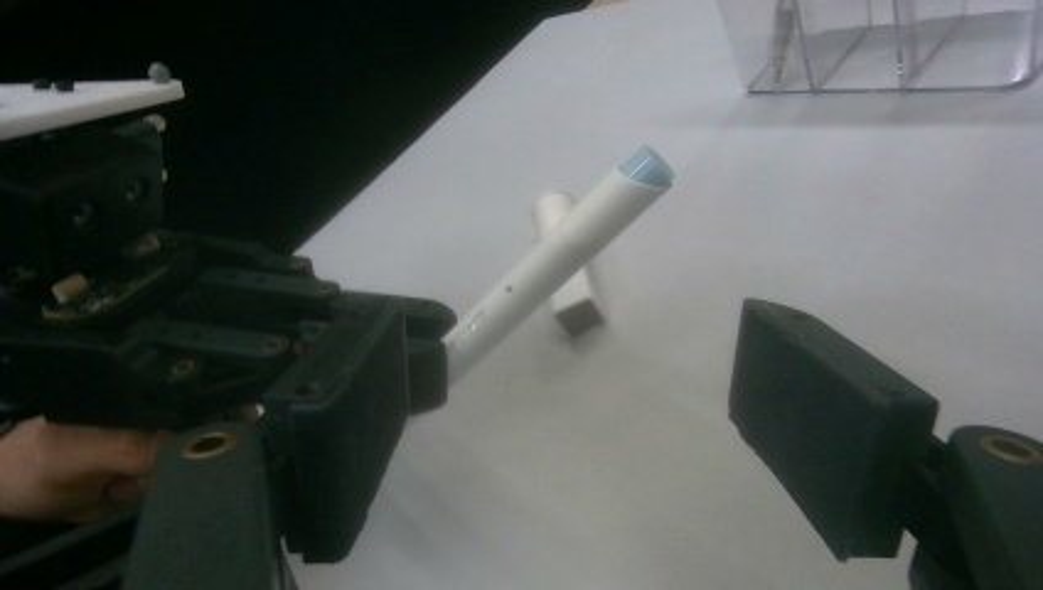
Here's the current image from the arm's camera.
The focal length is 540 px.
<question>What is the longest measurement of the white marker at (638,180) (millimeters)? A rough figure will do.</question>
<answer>close to 80 mm</answer>
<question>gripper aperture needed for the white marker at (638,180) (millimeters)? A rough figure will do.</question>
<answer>My estimate is 12 mm.</answer>
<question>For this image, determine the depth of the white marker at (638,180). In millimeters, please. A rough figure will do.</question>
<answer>131 mm or so.</answer>
